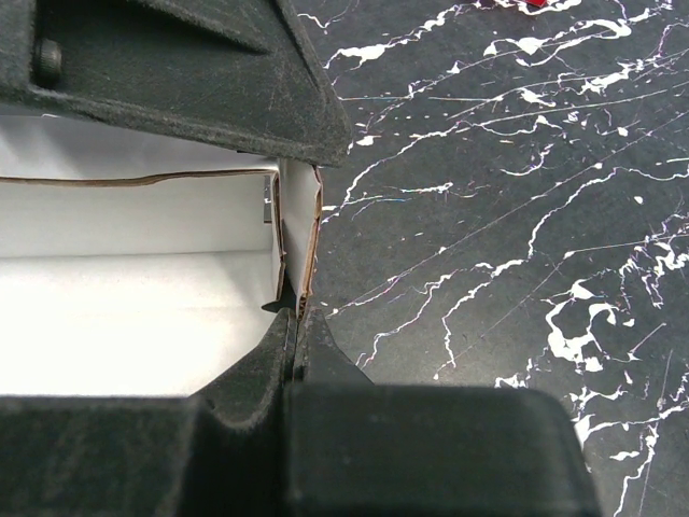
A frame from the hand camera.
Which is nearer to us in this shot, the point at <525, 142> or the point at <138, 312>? the point at <138, 312>
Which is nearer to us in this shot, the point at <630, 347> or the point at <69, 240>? the point at <69, 240>
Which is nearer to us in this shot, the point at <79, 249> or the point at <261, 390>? the point at <261, 390>
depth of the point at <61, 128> 4.8 inches
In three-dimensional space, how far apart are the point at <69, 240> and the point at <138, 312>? 1.4 inches
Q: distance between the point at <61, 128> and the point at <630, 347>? 9.1 inches
